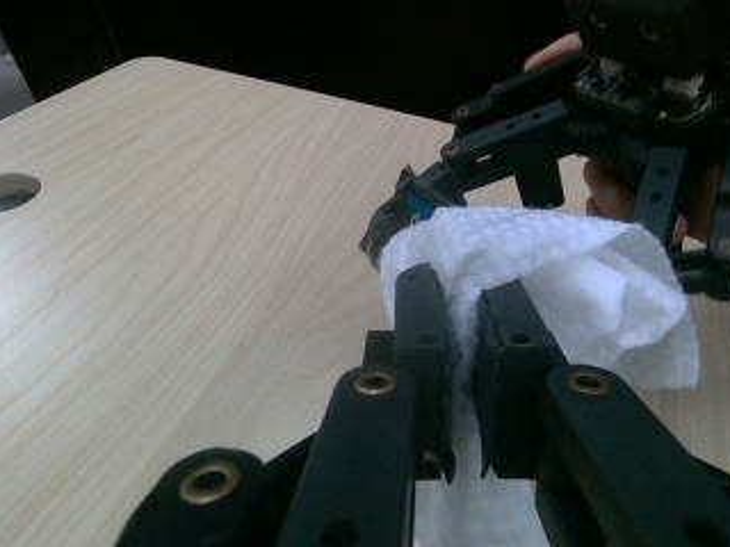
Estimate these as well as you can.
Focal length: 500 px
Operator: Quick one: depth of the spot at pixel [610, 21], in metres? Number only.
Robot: 0.147
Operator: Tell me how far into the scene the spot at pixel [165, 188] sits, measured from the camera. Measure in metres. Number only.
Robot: 0.378
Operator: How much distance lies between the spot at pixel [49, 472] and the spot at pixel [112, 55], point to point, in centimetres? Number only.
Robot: 117.7
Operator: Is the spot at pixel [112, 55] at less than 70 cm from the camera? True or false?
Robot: false
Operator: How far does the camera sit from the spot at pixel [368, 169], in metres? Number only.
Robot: 0.407
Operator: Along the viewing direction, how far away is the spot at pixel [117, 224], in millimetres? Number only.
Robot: 347
